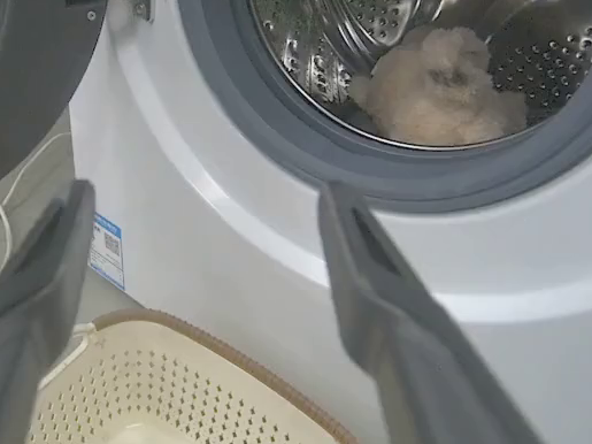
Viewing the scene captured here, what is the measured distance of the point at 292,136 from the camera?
48.8cm

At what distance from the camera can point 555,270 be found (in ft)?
1.33

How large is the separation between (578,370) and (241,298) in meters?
0.29

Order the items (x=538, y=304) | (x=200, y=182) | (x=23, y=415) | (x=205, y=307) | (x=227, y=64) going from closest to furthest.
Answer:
1. (x=23, y=415)
2. (x=538, y=304)
3. (x=227, y=64)
4. (x=200, y=182)
5. (x=205, y=307)

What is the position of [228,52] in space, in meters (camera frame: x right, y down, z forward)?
(-0.058, -0.148, 0.479)

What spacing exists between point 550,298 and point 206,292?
0.33 metres

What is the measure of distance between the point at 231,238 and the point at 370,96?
0.862ft

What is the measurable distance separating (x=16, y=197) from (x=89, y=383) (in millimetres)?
463

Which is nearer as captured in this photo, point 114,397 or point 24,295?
point 24,295

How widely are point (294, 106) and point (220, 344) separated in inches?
9.27

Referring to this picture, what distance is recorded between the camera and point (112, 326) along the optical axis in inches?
21.16

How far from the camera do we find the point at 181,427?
61.1 centimetres

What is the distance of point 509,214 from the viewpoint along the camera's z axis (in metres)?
0.41

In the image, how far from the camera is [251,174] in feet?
1.69

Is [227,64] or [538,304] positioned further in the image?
[227,64]

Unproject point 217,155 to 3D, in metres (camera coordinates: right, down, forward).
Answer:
(-0.074, -0.062, 0.526)

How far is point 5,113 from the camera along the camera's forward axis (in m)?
0.44

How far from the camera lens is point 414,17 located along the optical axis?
0.75 m

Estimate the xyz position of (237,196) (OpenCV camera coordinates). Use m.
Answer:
(-0.056, -0.025, 0.536)

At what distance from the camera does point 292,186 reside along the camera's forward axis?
49.7 centimetres

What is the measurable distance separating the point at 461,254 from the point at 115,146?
13.98 inches

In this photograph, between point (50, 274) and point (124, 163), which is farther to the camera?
point (124, 163)

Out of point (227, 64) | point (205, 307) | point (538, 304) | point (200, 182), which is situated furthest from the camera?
point (205, 307)
